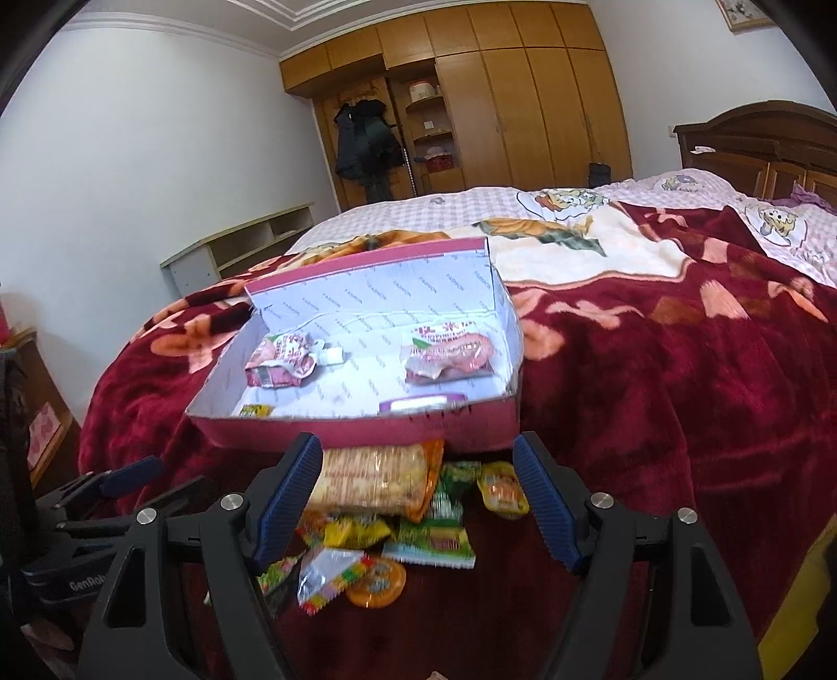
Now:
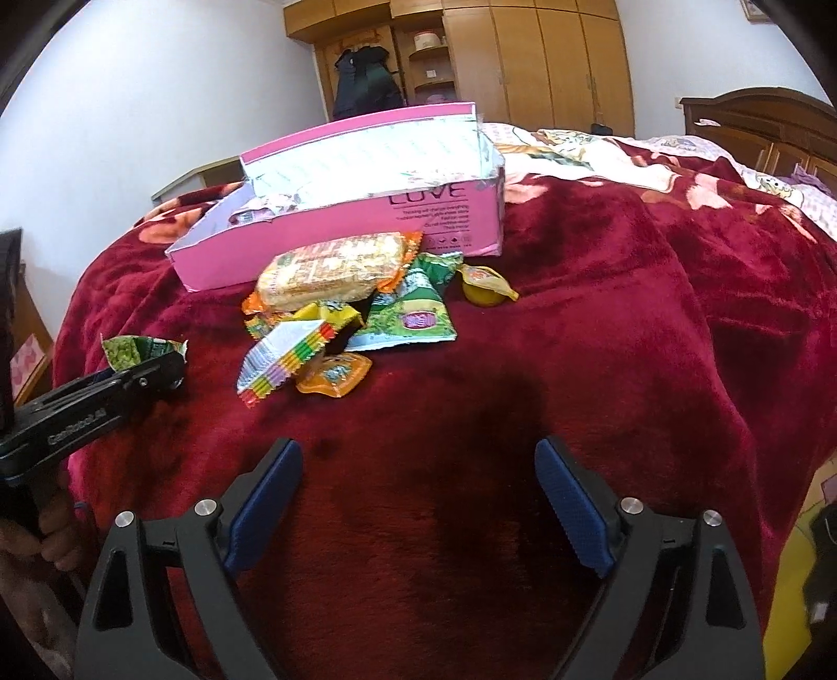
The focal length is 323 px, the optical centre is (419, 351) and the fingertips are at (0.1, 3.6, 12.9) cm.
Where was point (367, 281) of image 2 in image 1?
[396, 507]
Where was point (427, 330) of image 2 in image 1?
[451, 552]
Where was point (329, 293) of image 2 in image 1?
[361, 510]
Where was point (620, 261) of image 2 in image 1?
[630, 452]
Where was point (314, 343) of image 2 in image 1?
[358, 570]
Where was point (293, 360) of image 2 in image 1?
[342, 581]
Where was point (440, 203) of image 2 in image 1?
[459, 419]
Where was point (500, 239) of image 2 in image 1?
[517, 432]
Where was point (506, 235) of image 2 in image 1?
[522, 414]
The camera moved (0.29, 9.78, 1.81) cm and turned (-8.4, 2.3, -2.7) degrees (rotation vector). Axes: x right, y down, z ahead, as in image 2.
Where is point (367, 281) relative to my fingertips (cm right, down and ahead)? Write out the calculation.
In image 1: (396, 507)
Lens distortion: too large to triangulate
Estimated depth ≈ 15.9 cm
Right of the camera = (x - centre x) × depth / focal length = (367 - 419) × 15.9 / 323 = -2.6 cm
Down from the camera = (y - centre y) × depth / focal length = (281 - 351) × 15.9 / 323 = -3.4 cm
Offset = (right, down, depth) - fingertips = (-2.6, -3.4, 15.9) - (0.1, 3.6, 12.9) = (-2.7, -7.0, 3.0) cm
Between the fingers? no
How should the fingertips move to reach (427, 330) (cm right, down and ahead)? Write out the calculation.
In image 1: (451, 552)
Lens distortion: too large to triangulate
Estimated depth ≈ 14.8 cm
Right of the camera = (x - centre x) × depth / focal length = (427 - 419) × 14.8 / 323 = 0.4 cm
Down from the camera = (y - centre y) × depth / focal length = (330 - 351) × 14.8 / 323 = -1.0 cm
Offset = (right, down, depth) - fingertips = (0.4, -1.0, 14.8) - (0.1, 3.6, 12.9) = (0.3, -4.6, 1.9) cm
Between the fingers? no
